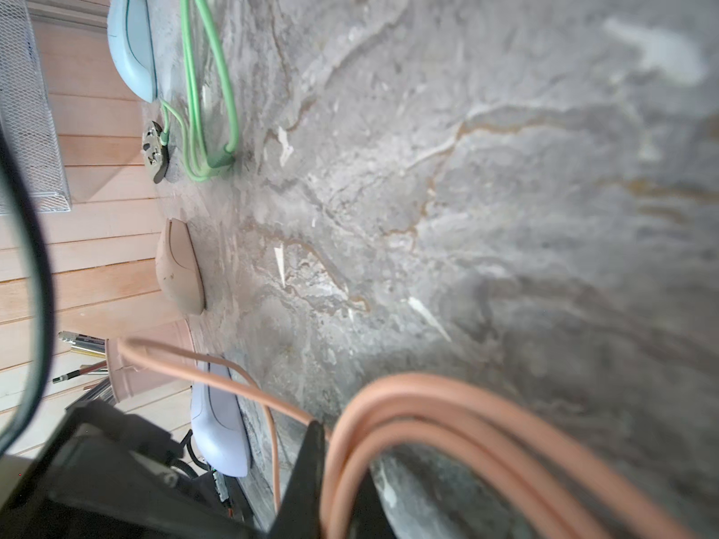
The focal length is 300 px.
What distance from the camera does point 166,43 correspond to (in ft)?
0.83

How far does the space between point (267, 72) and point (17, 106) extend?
595mm

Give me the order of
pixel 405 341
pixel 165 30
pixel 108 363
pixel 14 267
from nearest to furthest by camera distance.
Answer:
pixel 405 341
pixel 165 30
pixel 108 363
pixel 14 267

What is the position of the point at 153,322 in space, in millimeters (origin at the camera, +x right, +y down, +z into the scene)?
(-436, 104, 596)

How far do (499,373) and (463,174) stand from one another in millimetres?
40

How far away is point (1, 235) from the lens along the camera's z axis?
0.46m

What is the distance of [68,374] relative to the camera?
14.69 inches

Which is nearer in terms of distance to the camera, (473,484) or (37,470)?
(473,484)

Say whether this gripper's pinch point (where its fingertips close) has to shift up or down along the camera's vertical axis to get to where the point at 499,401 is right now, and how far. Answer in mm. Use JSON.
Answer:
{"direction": "up", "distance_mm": 24}

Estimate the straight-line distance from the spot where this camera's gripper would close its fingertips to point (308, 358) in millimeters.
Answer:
47

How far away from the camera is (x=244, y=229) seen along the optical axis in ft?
0.57

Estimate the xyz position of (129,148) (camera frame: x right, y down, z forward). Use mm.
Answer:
(-471, -231, 569)

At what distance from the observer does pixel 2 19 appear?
0.41 metres

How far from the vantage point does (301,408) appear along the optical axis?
155 mm

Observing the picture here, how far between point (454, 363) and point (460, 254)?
2.5 centimetres

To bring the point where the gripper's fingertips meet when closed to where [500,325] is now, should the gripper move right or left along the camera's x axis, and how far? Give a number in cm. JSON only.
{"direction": "right", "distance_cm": 3.7}

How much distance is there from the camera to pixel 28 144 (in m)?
0.42

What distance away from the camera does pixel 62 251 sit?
19.98 inches

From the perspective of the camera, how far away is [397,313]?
0.287 feet

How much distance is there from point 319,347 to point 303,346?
15 mm

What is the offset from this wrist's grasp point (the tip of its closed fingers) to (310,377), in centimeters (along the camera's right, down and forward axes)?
(-1.5, -0.3, 4.4)

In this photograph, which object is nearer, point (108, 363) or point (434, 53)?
point (434, 53)

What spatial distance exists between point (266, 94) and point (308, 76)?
3.5 centimetres

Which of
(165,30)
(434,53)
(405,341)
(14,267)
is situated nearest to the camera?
(434,53)

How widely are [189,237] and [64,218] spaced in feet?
1.32

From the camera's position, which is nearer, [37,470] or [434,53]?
[434,53]

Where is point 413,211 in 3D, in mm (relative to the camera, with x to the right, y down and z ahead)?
(13, -14, 76)
